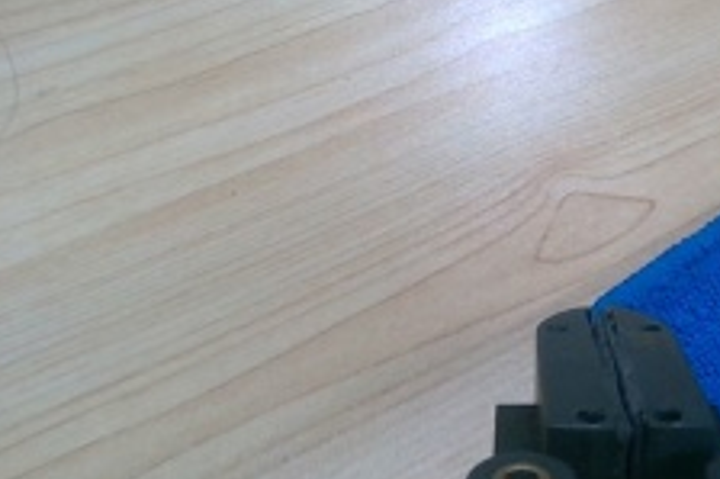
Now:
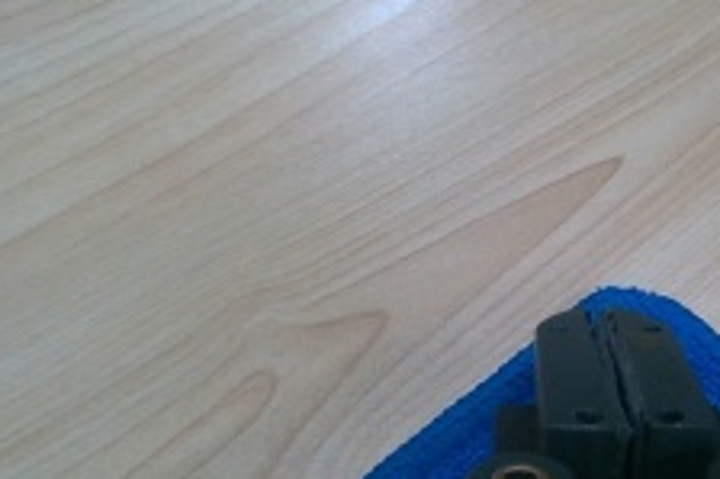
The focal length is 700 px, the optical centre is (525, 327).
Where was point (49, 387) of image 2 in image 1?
[704, 77]
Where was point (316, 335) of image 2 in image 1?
out of view
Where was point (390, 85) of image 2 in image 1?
out of view
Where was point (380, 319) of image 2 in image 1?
out of view
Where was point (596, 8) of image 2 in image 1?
out of view
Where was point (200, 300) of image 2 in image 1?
out of view
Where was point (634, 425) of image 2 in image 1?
on the gripper
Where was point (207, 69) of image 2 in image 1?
out of view
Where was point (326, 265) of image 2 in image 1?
out of view
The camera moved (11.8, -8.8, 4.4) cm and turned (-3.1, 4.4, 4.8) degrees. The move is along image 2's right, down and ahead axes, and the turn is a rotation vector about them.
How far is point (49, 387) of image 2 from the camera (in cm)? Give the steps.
Match in image 1: (704, 77)
Lens distortion: small
Corrected for the turn = (704, 77) rotated by (3.1, -4.4, -4.8) degrees = (628, 26)
Shift in x = 628 - 49 = 579 px
Pixels from centre = 628 - 525 = 103 px
Depth = (focal length * move right - pixels from centre * move ahead) / shift = (700 * 11.8 - 103 * 4.4) / 579 = (8260 - 453.2) / 579 = 7806.8 / 579 = 13.5 cm
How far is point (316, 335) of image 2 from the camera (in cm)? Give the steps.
Match in image 1: out of view, so can't triangulate
Depth ≈ 14.4 cm
